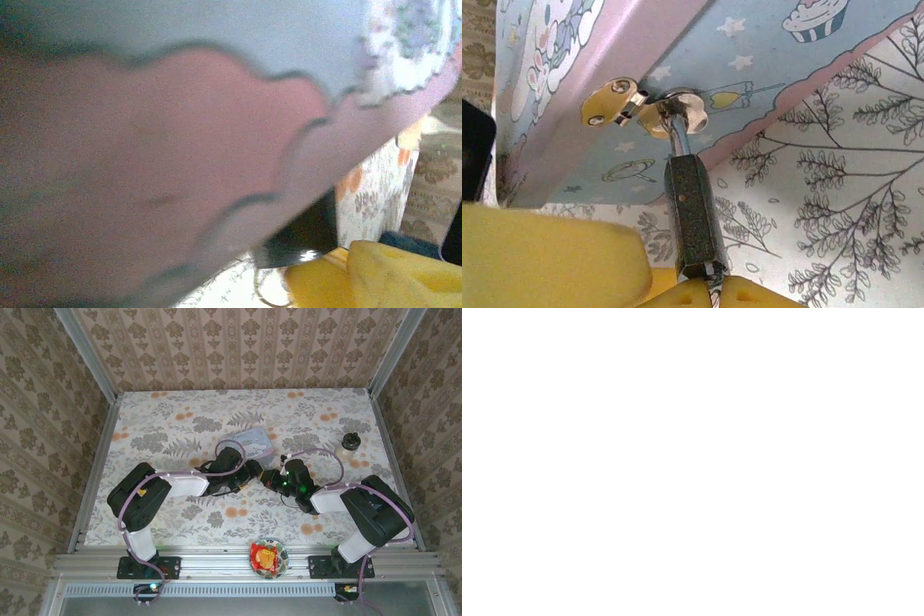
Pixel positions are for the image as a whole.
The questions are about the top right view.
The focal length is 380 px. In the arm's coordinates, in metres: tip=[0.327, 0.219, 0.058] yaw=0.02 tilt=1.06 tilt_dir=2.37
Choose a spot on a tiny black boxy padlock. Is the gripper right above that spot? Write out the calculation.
Tiny black boxy padlock: at (689, 213)
Going straight down, the gripper lands at: (713, 299)
Error right in the picture ≈ 0.002 m
Error up in the picture ≈ 0.020 m
Picture right, in the arm's axes = (cos(yaw), sin(yaw)) = (cos(0.02), sin(0.02)) = (1.000, 0.020)
Picture up, in the arm's axes = (-sin(yaw), cos(yaw)) = (-0.020, 1.000)
Move = error right × picture right + error up × picture up = 0.002 × (1.000, 0.020) + 0.020 × (-0.020, 1.000) = (0.002, 0.020) m
Target = tip + move = (0.327, 0.219) + (0.002, 0.020) = (0.329, 0.239) m
Distance to move = √(0.002² + 0.020²) = 0.02010 m
Lined up (within 0.02 m)? 0.02010 ≥ 0.02, so no
